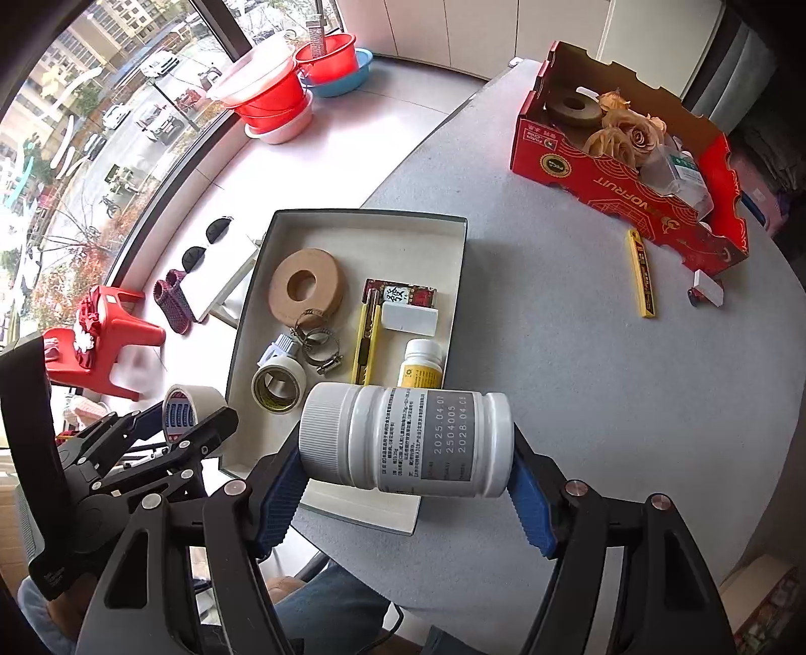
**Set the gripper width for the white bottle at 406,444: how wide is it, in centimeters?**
about 3.8 cm

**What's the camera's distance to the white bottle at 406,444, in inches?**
about 3.8 in

